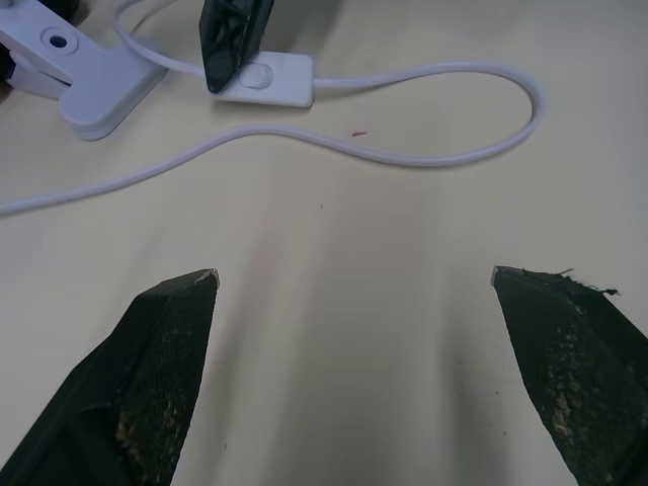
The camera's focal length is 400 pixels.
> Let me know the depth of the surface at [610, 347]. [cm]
6.3 centimeters
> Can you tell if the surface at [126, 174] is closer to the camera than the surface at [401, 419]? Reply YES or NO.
NO
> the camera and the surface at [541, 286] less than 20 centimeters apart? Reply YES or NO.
YES
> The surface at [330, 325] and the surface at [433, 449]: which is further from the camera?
The surface at [330, 325]
